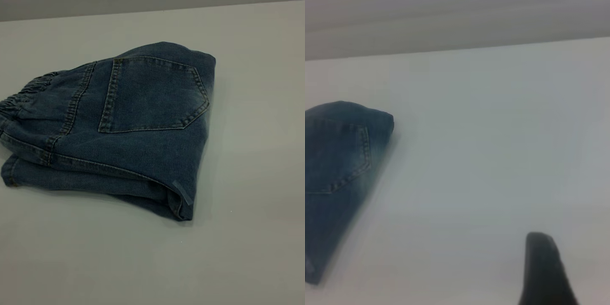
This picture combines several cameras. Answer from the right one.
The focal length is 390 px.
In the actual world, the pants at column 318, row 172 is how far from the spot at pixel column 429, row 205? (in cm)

Approximately 15.4 cm.

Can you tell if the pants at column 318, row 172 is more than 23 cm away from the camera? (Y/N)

Y

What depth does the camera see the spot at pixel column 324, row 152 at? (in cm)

I'd say 53.8 cm.

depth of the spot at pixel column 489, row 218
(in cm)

I'd estimate 49.6 cm.

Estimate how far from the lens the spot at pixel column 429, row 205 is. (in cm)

The spot at pixel column 429, row 205 sits about 52.3 cm away.

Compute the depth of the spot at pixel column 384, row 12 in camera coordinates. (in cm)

That's 76.5 cm.

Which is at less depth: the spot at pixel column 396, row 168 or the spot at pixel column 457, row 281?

the spot at pixel column 457, row 281

